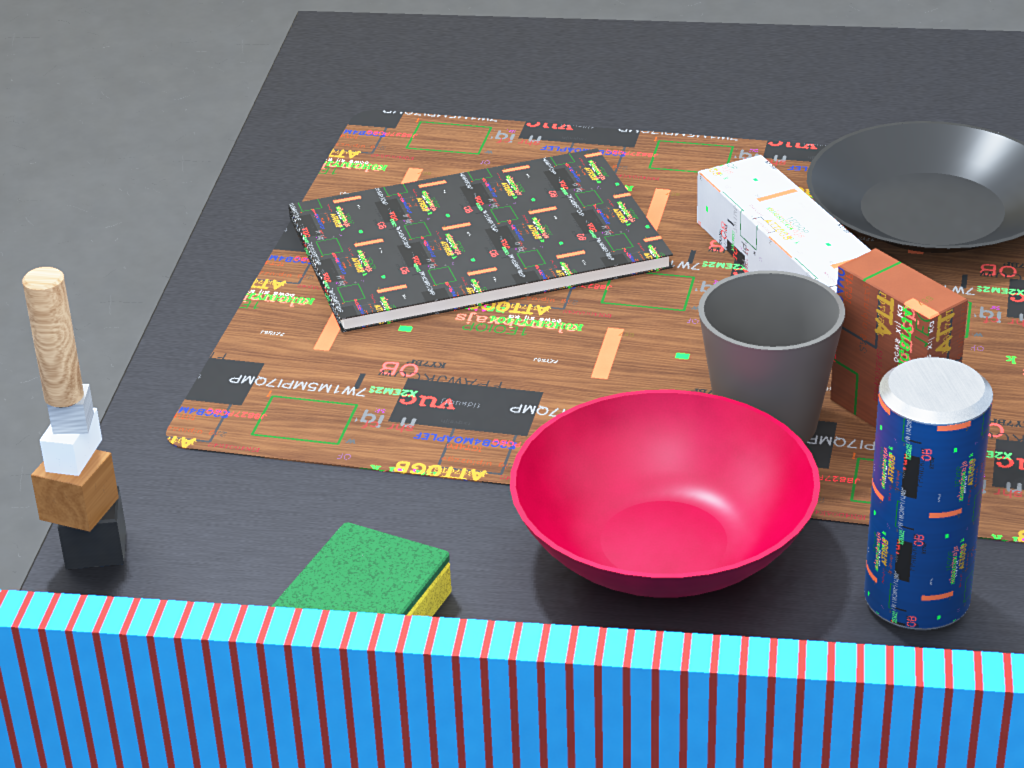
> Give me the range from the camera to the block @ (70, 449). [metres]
1.14 m
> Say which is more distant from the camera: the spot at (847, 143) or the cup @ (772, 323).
the spot at (847, 143)
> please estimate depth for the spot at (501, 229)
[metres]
1.43 m
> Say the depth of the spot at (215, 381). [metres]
1.32 m
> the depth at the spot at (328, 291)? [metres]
1.37 m
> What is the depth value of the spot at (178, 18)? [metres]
3.28 m
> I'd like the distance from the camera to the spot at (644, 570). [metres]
1.16 m
